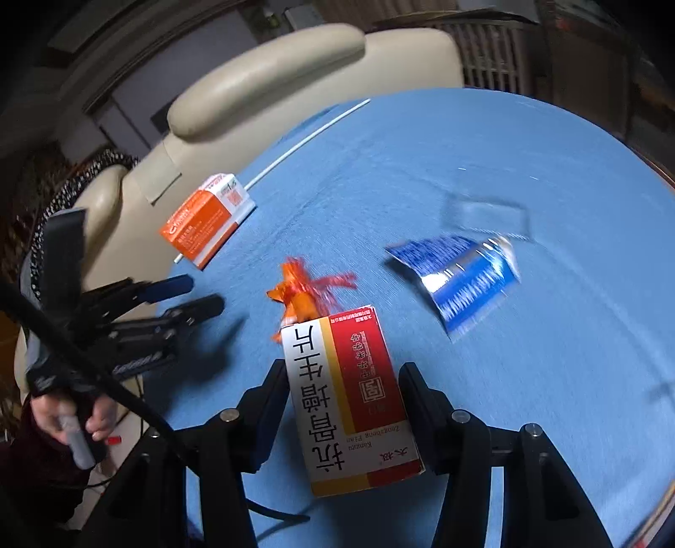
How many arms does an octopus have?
Eight arms
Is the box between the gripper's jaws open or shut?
Shut
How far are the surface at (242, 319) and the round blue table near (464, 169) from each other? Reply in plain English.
In the real scene, the surface at (242, 319) and the round blue table near (464, 169) are separated by 27.6 cm, point to point.
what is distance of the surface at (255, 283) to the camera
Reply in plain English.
Measured from the camera, the surface at (255, 283) is 24.5 cm away.
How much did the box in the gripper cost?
I can't tell its price from the photo.
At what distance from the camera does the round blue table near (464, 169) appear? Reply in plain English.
From where the picture was taken, the round blue table near (464, 169) is about 23.4 cm away.
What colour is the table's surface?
The table's surface is blue.
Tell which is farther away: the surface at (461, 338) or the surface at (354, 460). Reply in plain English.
In terms of distance to the camera, between the surface at (461, 338) and the surface at (354, 460) the larger belongs to the surface at (461, 338).
